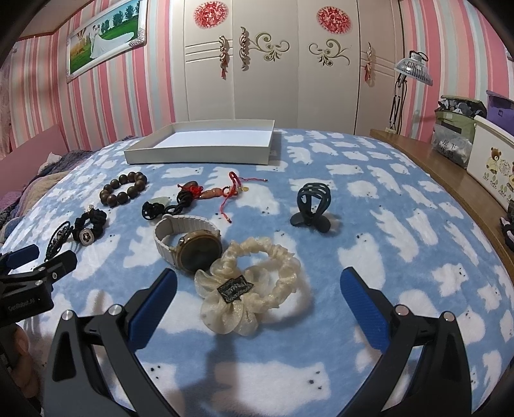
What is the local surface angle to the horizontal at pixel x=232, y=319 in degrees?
16°.

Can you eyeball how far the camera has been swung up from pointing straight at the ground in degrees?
53°.

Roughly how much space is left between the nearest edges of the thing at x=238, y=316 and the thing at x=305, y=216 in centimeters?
5.9cm.

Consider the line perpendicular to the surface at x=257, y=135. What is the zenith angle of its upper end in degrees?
2°.

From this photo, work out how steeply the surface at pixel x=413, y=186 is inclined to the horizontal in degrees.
0°.

